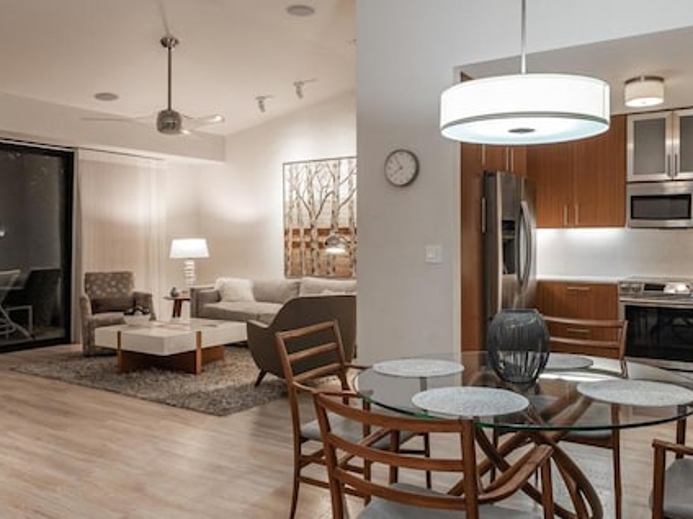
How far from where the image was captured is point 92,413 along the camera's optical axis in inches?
188

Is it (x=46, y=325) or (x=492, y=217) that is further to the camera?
(x=46, y=325)

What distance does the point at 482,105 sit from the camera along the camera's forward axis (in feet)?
7.21

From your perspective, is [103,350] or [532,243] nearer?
[532,243]

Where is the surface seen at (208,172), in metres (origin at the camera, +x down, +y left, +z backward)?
(-1.24, 1.95, -9.40)

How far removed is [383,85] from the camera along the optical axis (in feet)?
14.4

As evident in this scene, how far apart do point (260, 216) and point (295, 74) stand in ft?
7.63

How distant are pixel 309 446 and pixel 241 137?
5990 mm

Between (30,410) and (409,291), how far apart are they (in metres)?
2.94

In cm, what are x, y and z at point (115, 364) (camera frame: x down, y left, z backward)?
(104, 226, -651)

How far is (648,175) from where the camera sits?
5.34 metres

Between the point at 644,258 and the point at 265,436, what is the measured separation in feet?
12.0

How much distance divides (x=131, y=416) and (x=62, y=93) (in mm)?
3931

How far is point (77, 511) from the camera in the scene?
3.08 metres

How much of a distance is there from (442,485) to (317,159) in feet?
18.2

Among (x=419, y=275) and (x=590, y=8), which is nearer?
(x=590, y=8)

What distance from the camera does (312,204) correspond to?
816cm

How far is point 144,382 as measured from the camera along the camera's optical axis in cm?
571

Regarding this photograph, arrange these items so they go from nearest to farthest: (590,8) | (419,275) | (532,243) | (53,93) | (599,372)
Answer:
(599,372), (590,8), (419,275), (532,243), (53,93)

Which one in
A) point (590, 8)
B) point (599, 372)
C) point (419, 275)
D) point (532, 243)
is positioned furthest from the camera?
point (532, 243)

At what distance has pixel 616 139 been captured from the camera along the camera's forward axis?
5.48 m

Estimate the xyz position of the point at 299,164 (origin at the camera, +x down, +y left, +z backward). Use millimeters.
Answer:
(-1208, 581, -8305)

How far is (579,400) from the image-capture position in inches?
83.3
